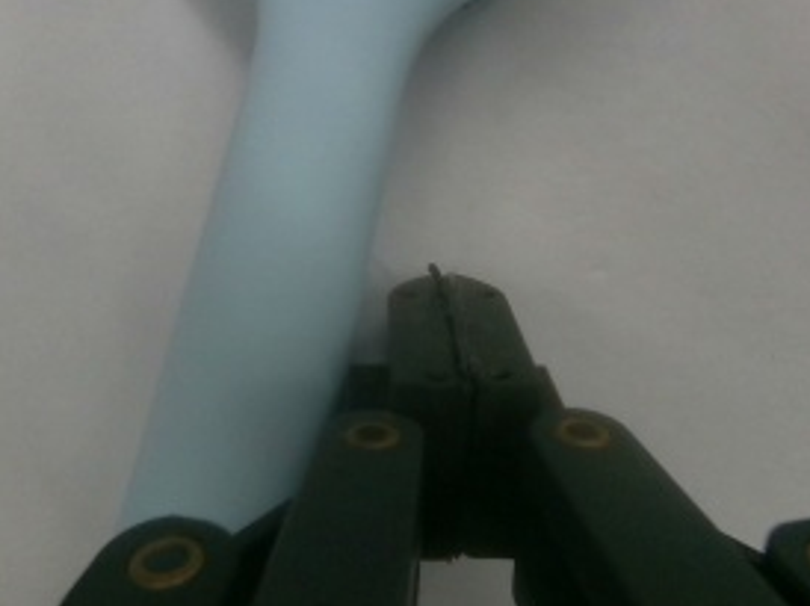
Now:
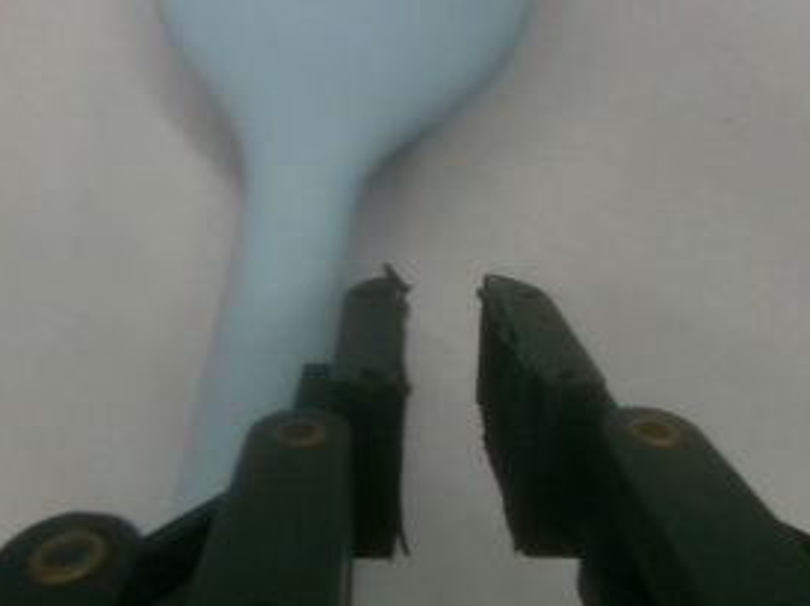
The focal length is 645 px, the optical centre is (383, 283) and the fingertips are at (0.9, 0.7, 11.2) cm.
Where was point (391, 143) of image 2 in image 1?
[453, 0]
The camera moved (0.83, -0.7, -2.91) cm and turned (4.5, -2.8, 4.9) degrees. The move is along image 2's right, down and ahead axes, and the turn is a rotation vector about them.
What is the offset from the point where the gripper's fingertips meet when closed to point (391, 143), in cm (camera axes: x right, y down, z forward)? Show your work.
Same point in image 1: (453, 0)
Lens distortion: small
Corrected for the turn = (453, 0) rotated by (-4.5, 2.8, -4.9) degrees = (461, 51)
Disparity in y = 51 - 143 = -92 px
Pixels from centre = 51 - 283 = -232 px
Depth = (focal length × move down - pixels from centre × move ahead) / disparity = (645 × (-0.7) - (-232) × (-2.91)) / (-92) = (-451.5 - 675.12) / (-92) = -1126.62 / (-92) = 12.2 cm
Right of the camera = (x - centre x) × depth / focal length = (391 - 383) × 12.2 / 645 = 0.2 cm
Down from the camera = (y - centre y) × depth / focal length = (143 - 283) × 12.2 / 645 = -2.6 cm
Offset = (right, down, depth) - fingertips = (0.2, -2.6, 12.2) - (0.9, 0.7, 11.2) = (-0.7, -3.3, 1.0) cm
Between the fingers? no
